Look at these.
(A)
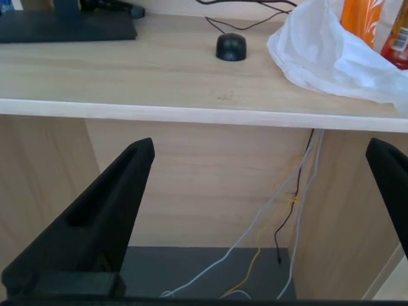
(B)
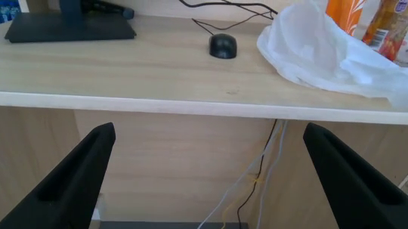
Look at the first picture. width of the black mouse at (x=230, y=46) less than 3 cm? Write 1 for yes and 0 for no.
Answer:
0
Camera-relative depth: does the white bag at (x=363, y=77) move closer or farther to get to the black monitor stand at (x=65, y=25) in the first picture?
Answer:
farther
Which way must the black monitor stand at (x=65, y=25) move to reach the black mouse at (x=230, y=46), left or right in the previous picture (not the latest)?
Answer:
right
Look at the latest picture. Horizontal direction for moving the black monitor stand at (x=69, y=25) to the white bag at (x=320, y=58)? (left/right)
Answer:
right
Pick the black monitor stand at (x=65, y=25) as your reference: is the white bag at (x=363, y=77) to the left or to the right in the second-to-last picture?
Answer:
right
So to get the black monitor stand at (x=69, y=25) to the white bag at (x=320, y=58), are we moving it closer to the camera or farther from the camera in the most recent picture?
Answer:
closer
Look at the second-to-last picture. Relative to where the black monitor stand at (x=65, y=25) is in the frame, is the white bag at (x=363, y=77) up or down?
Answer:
down
